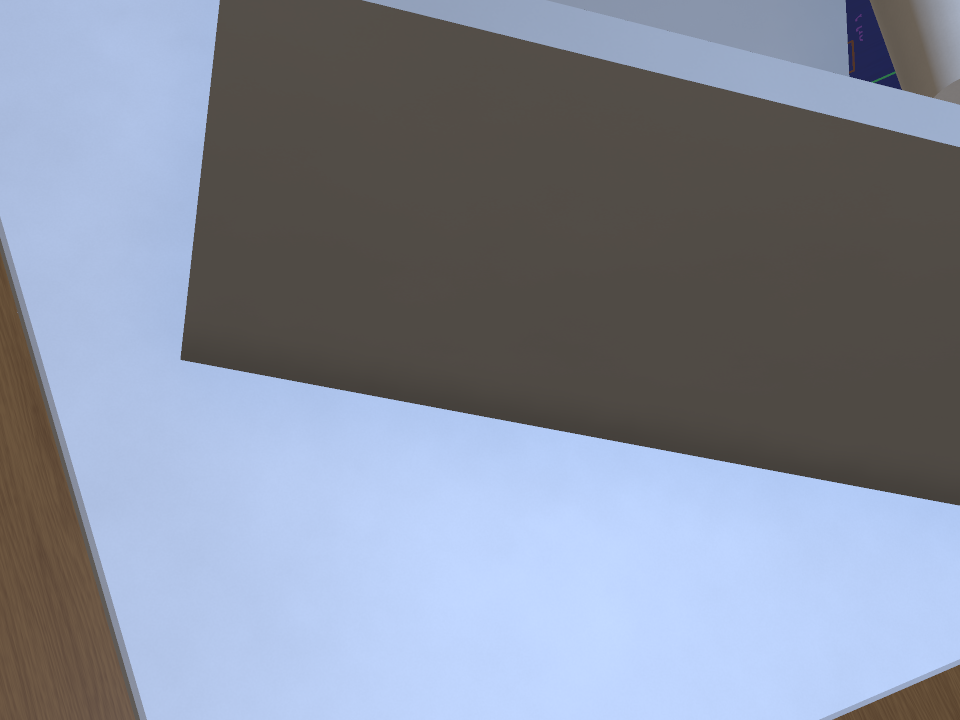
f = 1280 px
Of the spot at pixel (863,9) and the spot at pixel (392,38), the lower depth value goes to the spot at pixel (392,38).
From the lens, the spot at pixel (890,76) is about 564 mm away.
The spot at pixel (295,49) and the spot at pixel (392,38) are 25 mm apart.
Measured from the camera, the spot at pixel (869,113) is 323 mm away.
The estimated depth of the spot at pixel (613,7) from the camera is 610 mm.
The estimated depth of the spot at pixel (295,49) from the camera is 315 mm.
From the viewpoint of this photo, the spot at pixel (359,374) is 482 mm away.
